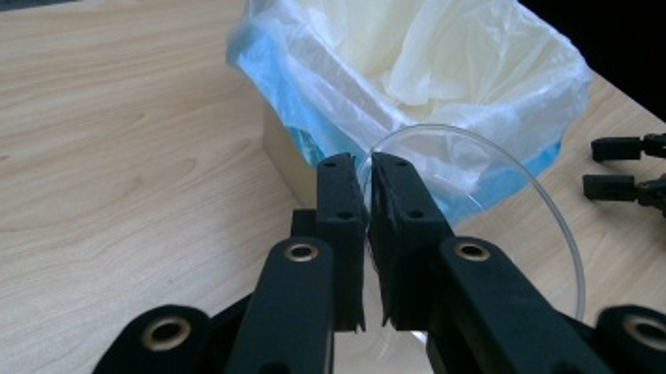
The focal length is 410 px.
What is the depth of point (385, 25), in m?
0.34
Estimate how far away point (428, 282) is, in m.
0.08
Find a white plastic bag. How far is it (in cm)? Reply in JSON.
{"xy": [383, 44], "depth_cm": 35.0}
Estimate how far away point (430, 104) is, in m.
0.35
